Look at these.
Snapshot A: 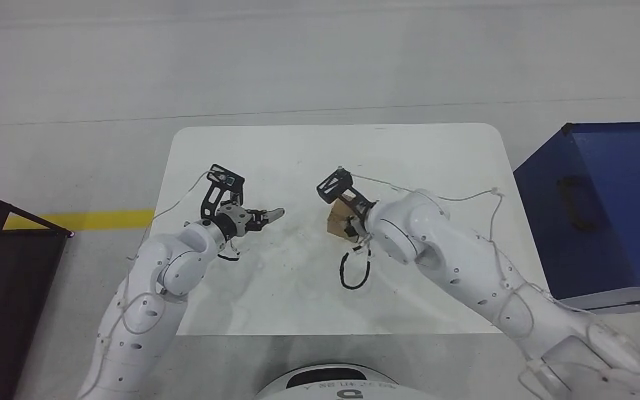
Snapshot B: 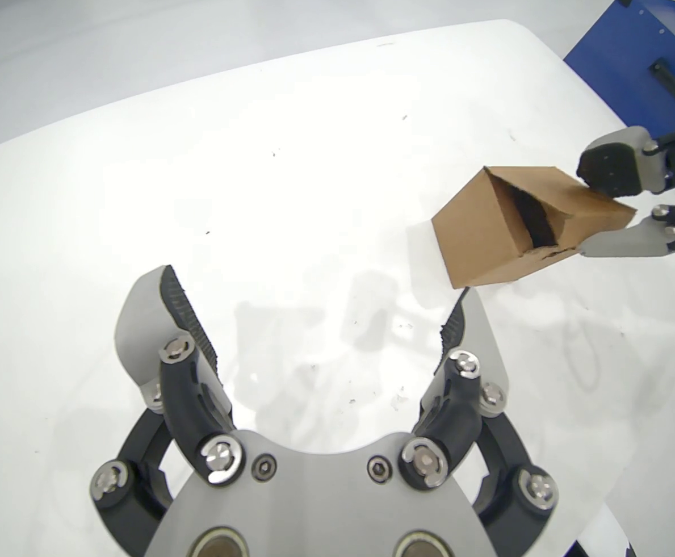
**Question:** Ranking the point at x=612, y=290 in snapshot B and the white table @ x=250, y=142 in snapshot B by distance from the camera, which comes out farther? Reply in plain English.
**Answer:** My answer is the point at x=612, y=290 in snapshot B.

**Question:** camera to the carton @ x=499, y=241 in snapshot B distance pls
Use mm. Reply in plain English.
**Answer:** The carton @ x=499, y=241 in snapshot B sits about 215 mm away.

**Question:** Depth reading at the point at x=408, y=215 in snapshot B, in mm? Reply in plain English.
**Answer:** The camera is 289 mm from the point at x=408, y=215 in snapshot B.

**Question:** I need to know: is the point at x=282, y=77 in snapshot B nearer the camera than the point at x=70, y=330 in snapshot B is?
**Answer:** no

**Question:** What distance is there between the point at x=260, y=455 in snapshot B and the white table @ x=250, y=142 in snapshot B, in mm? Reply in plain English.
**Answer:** 293 mm

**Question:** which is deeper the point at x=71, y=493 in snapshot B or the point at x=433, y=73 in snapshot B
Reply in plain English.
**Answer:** The point at x=433, y=73 in snapshot B, it's more distant.

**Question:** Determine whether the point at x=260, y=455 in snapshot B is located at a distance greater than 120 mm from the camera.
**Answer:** no

